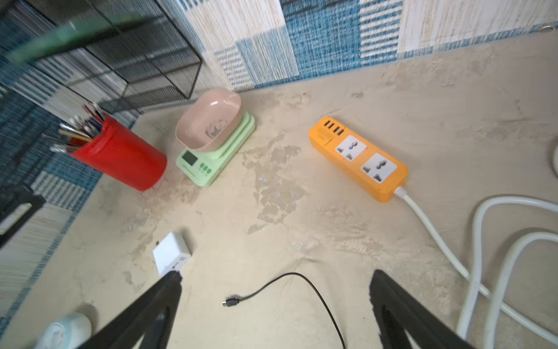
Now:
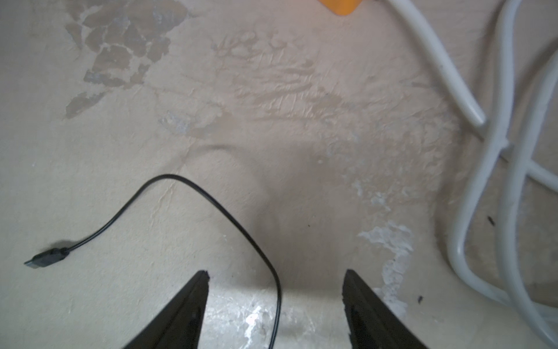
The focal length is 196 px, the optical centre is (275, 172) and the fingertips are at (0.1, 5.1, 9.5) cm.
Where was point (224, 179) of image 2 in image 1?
[317, 279]
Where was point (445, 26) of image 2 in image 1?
[442, 214]
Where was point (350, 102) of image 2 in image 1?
[387, 249]
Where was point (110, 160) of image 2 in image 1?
[263, 258]
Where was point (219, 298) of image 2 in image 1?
out of view
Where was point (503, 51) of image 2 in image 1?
[475, 235]
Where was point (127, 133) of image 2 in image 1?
[272, 245]
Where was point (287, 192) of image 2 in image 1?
[351, 294]
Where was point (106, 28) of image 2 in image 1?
[269, 196]
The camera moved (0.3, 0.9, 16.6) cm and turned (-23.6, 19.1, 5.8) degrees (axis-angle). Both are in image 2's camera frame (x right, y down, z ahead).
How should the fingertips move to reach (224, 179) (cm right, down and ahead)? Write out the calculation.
Match in image 1: (317, 279)
Lens distortion: small
Without the rotation = (317, 279) rotated by (23.6, -19.1, -5.8) degrees = (255, 187)
Shift in x = 255 - 224 = 31 px
Pixels from centre = 255 - 275 = -20 px
Depth = (focal length · move right - pixels from centre · move ahead) / shift = (196 · 0.3 - (-20) · 16.6) / 31 = (58.8 - (-332)) / 31 = 390.8 / 31 = 12.6 cm
Right of the camera = (x - centre x) · depth / focal length = (224 - 275) · 12.6 / 196 = -3.3 cm
Down from the camera = (y - centre y) · depth / focal length = (179 - 172) · 12.6 / 196 = 0.5 cm
Offset = (right, down, depth) - fingertips = (-3.3, 0.5, 12.6) - (0.1, 5.1, 9.5) = (-3.4, -4.6, 3.1) cm
If I closed now, would that point be between the fingertips? no
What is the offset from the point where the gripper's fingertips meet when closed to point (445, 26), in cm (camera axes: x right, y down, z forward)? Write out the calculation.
Match in image 1: (442, 214)
Lens distortion: small, but non-square pixels can throw off triangulation
Estimated depth ≈ 13.3 cm
Right of the camera ≈ 11.5 cm
Down from the camera ≈ -9.3 cm
Offset = (right, down, depth) - fingertips = (11.5, -9.3, 13.3) - (0.1, 5.1, 9.5) = (11.4, -14.4, 3.8) cm
If I closed now, would that point be between the fingertips? no
